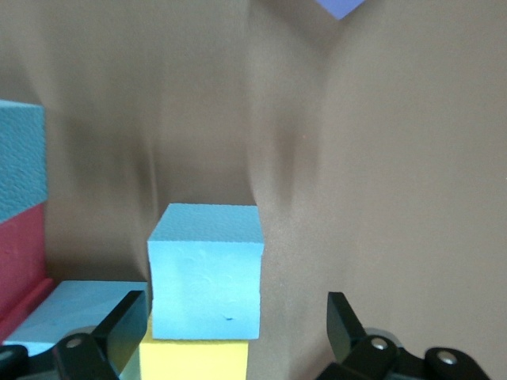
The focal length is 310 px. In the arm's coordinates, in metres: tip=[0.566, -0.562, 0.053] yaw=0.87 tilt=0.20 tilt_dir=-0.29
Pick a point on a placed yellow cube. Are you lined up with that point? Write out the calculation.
Placed yellow cube: pixel (166, 359)
Where the gripper would land: (236, 309)
Gap right in the picture ≈ -0.036 m
Gap up in the picture ≈ -0.020 m
Picture right, in the arm's axes = (cos(yaw), sin(yaw)) = (cos(0.87), sin(0.87)) = (0.645, 0.764)
Picture up, in the arm's axes = (-sin(yaw), cos(yaw)) = (-0.764, 0.645)
Move = gap right × picture right + gap up × picture up = -0.036 × (0.645, 0.764) + (-0.020) × (-0.764, 0.645) = (-0.008, -0.040) m
New position = tip + move = (0.566, -0.562) + (-0.008, -0.040) = (0.558, -0.602) m
Length of the move = √((-0.008)² + (-0.040)²) = 0.041 m
Lined up (within 0.02 m)? 0.041 ≥ 0.02, so no
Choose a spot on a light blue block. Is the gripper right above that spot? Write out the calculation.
Light blue block: pixel (204, 247)
Where the gripper would land: (236, 309)
Gap right in the picture ≈ -0.014 m
Gap up in the picture ≈ 0.039 m
Picture right, in the arm's axes = (cos(yaw), sin(yaw)) = (cos(0.87), sin(0.87)) = (0.645, 0.764)
Picture up, in the arm's axes = (-sin(yaw), cos(yaw)) = (-0.764, 0.645)
Move = gap right × picture right + gap up × picture up = -0.014 × (0.645, 0.764) + 0.039 × (-0.764, 0.645) = (-0.039, 0.014) m
New position = tip + move = (0.566, -0.562) + (-0.039, 0.014) = (0.527, -0.548) m
Length of the move = √((-0.039)² + 0.014²) = 0.041 m
Lined up (within 0.02 m)? 0.041 ≥ 0.02, so no
